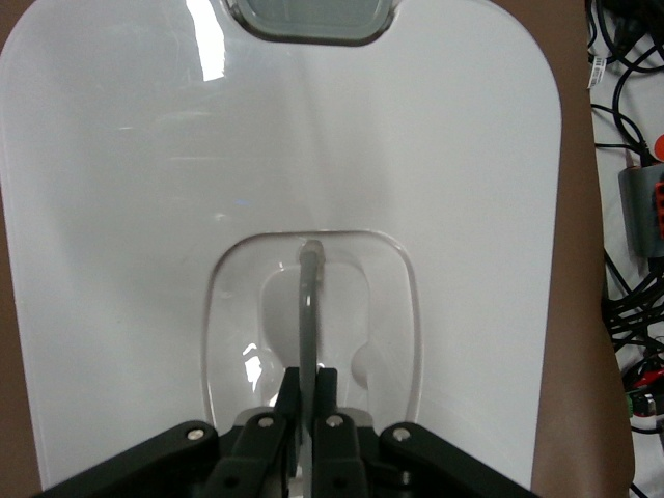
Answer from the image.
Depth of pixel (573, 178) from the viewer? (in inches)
15.8
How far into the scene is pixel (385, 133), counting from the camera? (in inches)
7.3
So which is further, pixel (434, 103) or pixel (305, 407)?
pixel (434, 103)
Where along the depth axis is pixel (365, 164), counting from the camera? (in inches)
7.2
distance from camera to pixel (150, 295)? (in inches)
6.4
